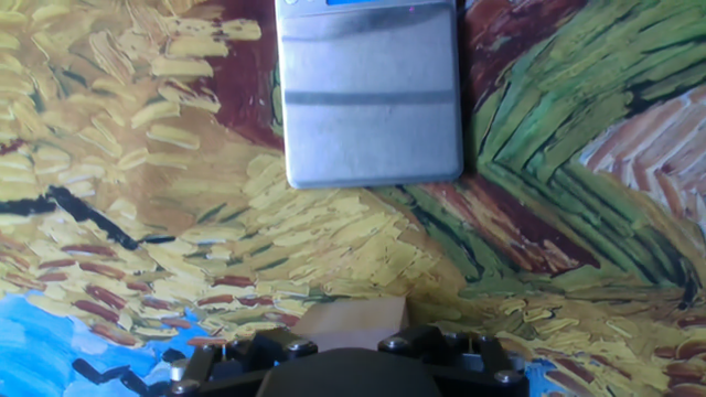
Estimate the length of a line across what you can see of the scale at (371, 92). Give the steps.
True size ≈ 9.9 cm
Edges: (282, 95), (458, 86)
Size in the image = √((458 - 282)² + (95 - 86)²) = 176 px
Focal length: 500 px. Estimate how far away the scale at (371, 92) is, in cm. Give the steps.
Depth = focal length × true size / size in the image = 500 × 9.9 / 176 = 28.1 cm
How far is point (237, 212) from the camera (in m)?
0.304
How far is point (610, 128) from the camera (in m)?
0.274
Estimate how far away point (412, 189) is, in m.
0.290
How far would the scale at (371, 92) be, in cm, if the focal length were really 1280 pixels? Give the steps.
Depth = focal length × true size / size in the image = 1280 × 9.9 / 176 = 72.0 cm
